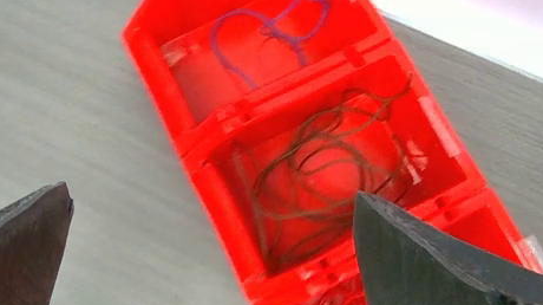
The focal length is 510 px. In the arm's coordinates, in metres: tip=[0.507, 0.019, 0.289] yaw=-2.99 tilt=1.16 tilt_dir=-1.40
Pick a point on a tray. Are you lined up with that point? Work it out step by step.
Tray: at (156, 75)
Spot straight below the gripper: (224, 258)
Gap right in the picture ≈ -0.054 m
Gap up in the picture ≈ 0.141 m
Picture right, in the arm's axes = (cos(yaw), sin(yaw)) = (cos(-2.99), sin(-2.99)) = (-0.989, -0.151)
Picture up, in the arm's axes = (-sin(yaw), cos(yaw)) = (0.151, -0.989)
Move = gap right × picture right + gap up × picture up = -0.054 × (-0.989, -0.151) + 0.141 × (0.151, -0.989) = (0.075, -0.131) m
New position = tip + move = (0.507, 0.019) + (0.075, -0.131) = (0.582, -0.112) m
Distance to move = √(0.075² + (-0.131)²) = 0.151 m
Lined up (within 0.02 m)? 0.151 ≥ 0.02, so no
